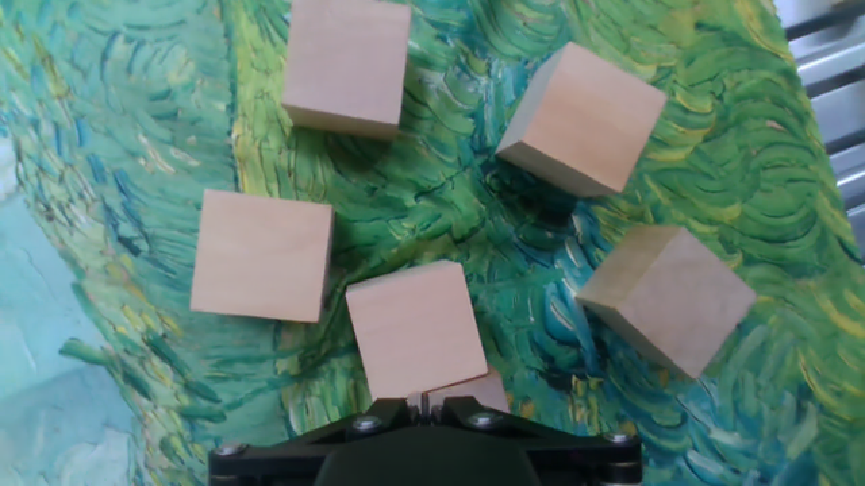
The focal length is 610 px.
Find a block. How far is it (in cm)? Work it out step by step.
Pixel: (665, 292)
Edge pixels: (614, 250), (723, 341)
Size in pixels = sqrt((723 - 614)^2 + (341 - 250)^2) = 142 px
Actual size ≈ 7.7 cm
Distance from the camera = focal length * actual size / size in pixels = 610 * 7.7 / 142 = 33.1 cm
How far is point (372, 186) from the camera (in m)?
0.354
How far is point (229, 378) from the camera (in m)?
0.345
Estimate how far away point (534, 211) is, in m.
0.364
